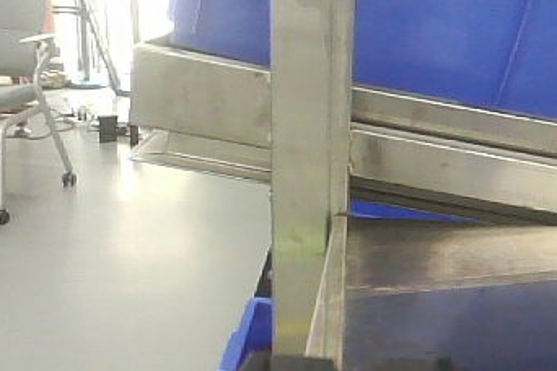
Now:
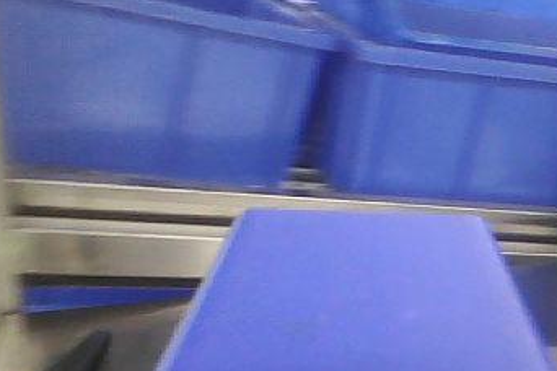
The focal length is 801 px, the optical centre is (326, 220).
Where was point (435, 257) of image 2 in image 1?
out of view
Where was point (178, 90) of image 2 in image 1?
[516, 20]
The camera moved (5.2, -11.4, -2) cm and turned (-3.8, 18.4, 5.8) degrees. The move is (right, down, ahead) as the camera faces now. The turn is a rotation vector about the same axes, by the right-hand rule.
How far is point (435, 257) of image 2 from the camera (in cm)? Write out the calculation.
In image 1: out of view, so can't triangulate
Depth by eye: about 10.5 cm
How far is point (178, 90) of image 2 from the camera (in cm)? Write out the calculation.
In image 1: (516, 20)
Lens distortion: small
Without the rotation = (516, 20) rotated by (3.8, -18.4, -5.8) degrees = (233, -39)
Parallax in y = -39 - 90 = -129 px
Pixels from centre = -39 - 220 = -259 px
Depth = (focal length * move down - pixels from centre * move ahead) / parallax = (801 * (-11.4) - (-259) * (-2)) / (-129) = (-9131.4 - 518) / (-129) = -9649.4 / (-129) = 74.8 cm
